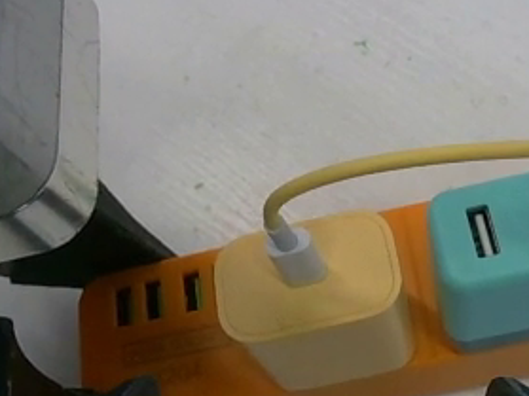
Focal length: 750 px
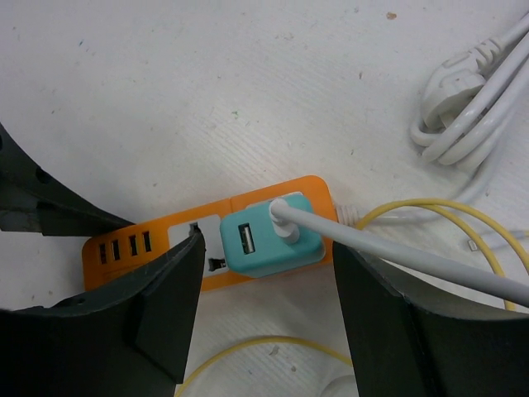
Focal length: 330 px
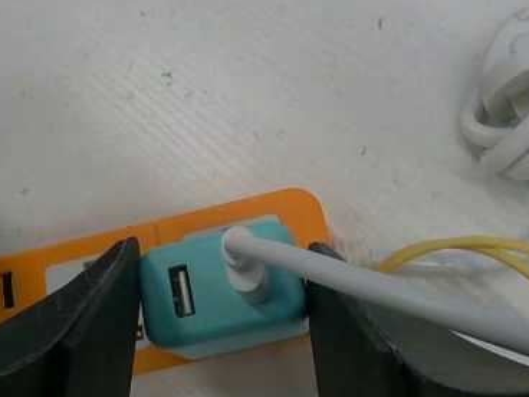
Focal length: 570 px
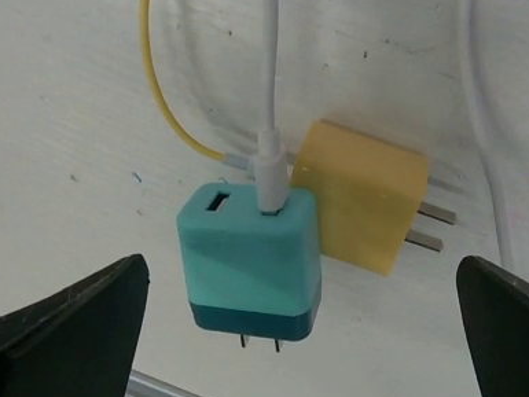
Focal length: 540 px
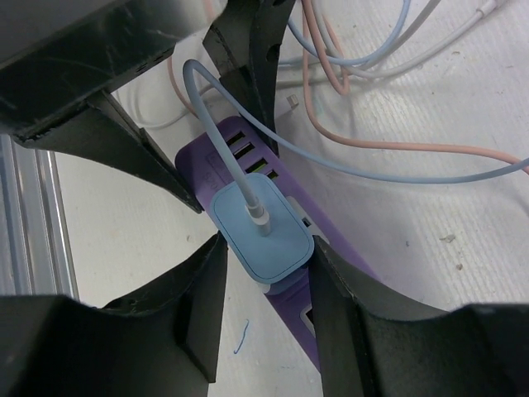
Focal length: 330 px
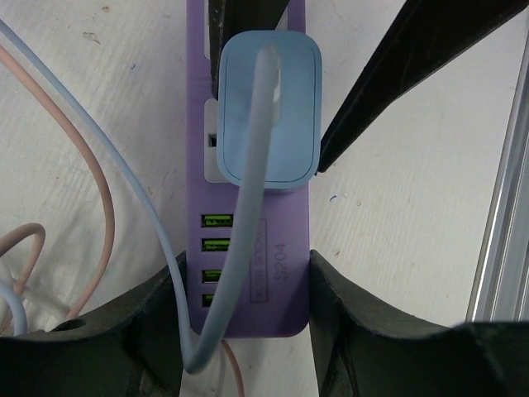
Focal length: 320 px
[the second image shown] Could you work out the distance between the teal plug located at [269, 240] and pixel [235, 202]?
61 millimetres.
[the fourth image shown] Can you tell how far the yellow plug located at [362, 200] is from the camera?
171 millimetres.
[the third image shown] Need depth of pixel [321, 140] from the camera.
221 millimetres.
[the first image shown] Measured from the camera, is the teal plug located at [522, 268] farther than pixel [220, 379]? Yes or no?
No.
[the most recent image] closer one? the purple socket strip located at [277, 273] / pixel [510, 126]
The purple socket strip located at [277, 273].
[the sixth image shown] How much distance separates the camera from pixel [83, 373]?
55 millimetres.
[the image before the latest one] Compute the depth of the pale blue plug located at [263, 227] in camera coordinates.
117 millimetres.
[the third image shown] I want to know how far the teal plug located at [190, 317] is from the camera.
132 millimetres.
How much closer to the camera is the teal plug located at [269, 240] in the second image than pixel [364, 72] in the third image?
93 millimetres.
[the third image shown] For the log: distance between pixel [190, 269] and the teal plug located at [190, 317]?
11 millimetres.
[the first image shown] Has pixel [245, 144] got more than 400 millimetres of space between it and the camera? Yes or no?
No.
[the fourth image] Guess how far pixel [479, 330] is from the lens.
128 millimetres.
